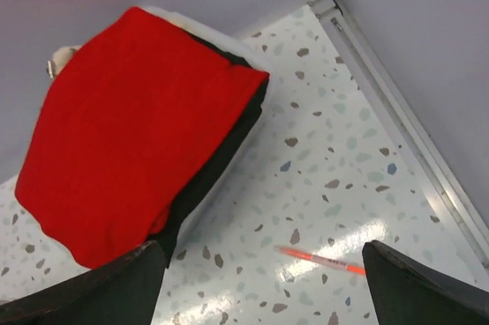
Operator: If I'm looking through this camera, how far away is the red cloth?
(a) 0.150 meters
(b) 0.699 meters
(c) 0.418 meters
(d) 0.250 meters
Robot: c
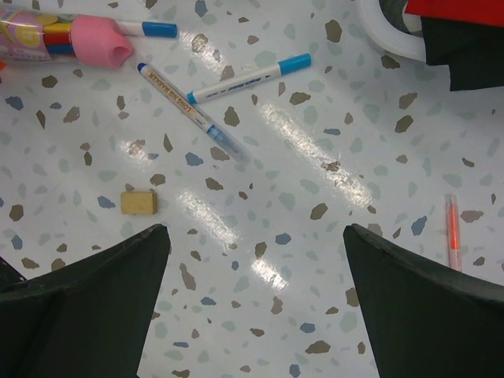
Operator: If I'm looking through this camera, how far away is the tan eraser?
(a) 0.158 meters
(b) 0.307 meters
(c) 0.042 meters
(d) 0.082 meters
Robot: b
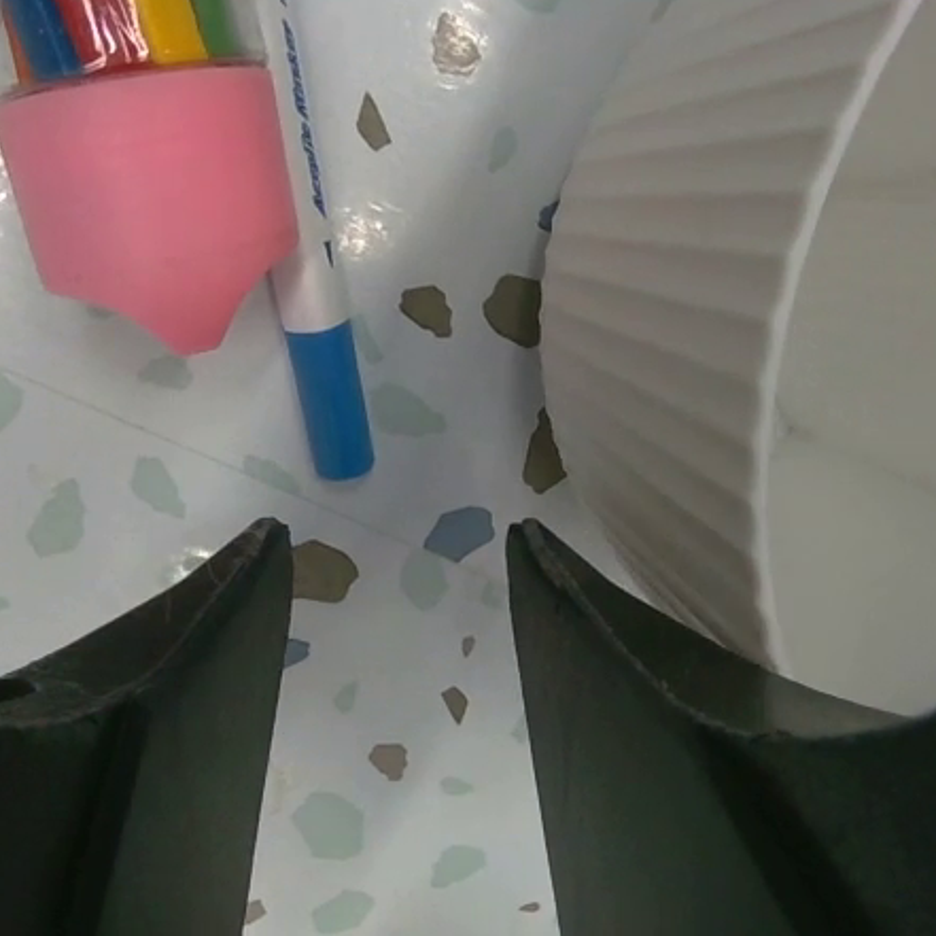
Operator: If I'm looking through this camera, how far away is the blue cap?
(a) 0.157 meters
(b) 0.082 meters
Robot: a
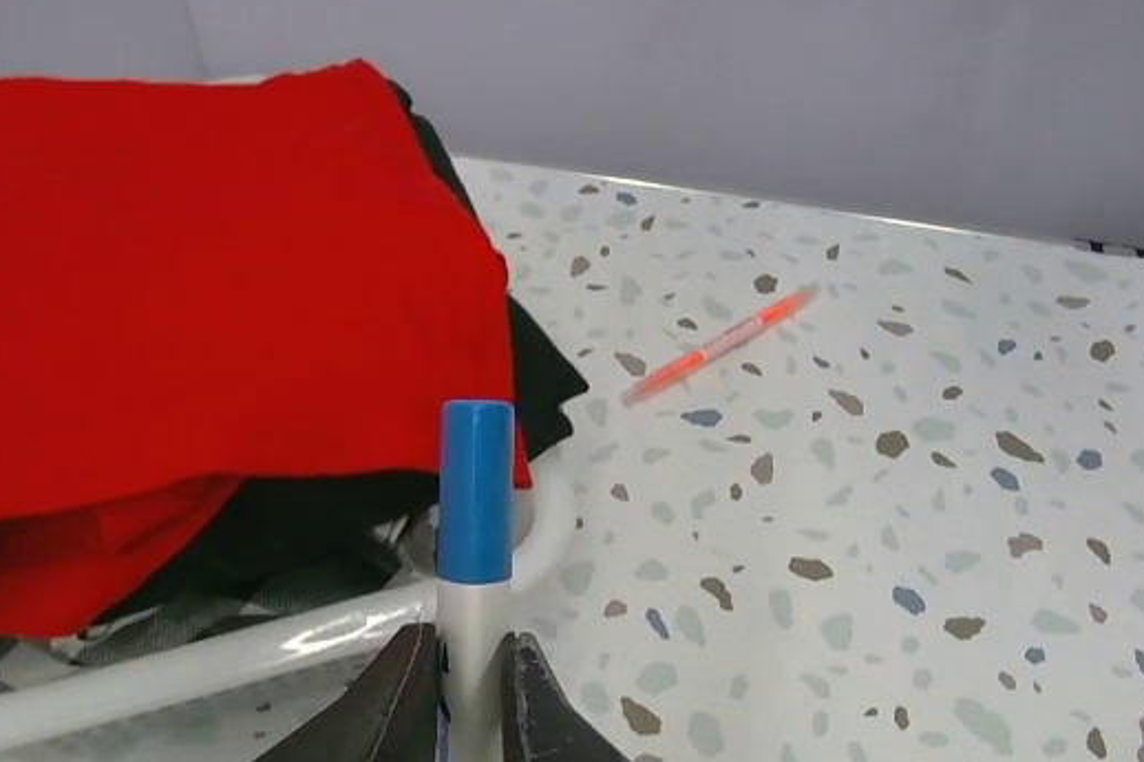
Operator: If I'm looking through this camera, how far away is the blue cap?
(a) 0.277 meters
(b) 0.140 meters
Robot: b
